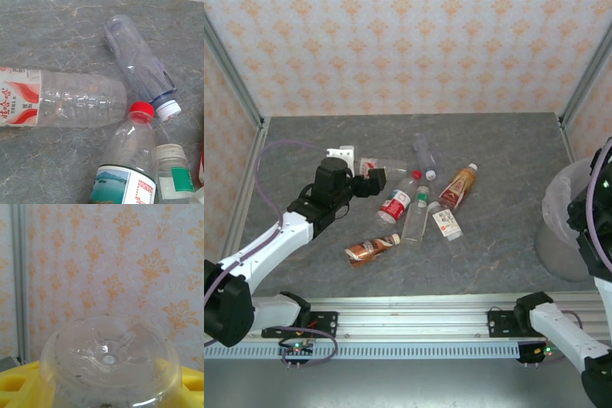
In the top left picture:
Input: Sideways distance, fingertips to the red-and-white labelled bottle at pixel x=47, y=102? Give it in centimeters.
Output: 5.3 centimeters to the left
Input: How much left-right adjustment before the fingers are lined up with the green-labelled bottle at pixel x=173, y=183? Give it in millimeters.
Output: 87 millimeters to the right
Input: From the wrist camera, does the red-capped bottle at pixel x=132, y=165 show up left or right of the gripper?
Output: right
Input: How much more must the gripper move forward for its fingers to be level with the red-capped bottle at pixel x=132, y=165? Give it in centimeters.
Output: 11.7 centimeters
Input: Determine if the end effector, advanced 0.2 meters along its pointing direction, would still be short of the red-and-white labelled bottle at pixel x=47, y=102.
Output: no
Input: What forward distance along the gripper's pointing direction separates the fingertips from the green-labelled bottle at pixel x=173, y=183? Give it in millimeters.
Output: 124 millimeters
